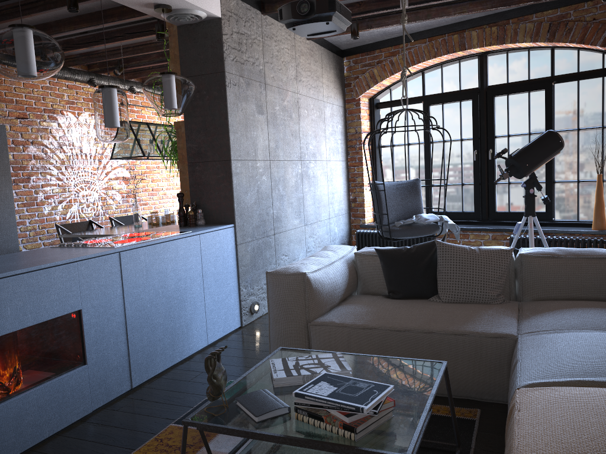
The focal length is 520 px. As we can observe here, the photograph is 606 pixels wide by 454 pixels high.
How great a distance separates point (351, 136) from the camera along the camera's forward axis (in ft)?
22.0

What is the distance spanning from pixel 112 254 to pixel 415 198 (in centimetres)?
294

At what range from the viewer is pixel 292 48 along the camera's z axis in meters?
5.18

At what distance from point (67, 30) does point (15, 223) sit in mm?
1847

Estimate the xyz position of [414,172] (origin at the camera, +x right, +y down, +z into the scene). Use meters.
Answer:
(9.23, -4.81, 43.43)

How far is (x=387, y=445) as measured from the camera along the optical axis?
1.52 m

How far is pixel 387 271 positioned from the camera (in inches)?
131

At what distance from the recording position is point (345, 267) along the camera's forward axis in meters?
3.48

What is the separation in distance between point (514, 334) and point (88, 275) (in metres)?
2.20

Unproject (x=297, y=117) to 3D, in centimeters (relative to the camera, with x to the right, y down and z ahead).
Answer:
(-6, -114, 527)

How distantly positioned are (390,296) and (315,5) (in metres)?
1.91

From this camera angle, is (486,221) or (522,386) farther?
(486,221)

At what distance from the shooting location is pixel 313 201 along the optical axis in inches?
223

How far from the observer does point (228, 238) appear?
4.06 m

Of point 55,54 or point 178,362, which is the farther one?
point 178,362

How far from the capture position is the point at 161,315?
130 inches

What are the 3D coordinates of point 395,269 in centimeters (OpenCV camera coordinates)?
(58, 24, 330)

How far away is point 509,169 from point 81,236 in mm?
3993

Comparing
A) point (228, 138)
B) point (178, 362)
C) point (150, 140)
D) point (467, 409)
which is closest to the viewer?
point (467, 409)

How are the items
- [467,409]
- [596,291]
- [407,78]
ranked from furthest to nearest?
[407,78], [596,291], [467,409]

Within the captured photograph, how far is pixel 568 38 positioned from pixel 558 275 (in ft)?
9.75

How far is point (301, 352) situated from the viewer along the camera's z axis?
236 centimetres

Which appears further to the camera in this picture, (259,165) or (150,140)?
(150,140)
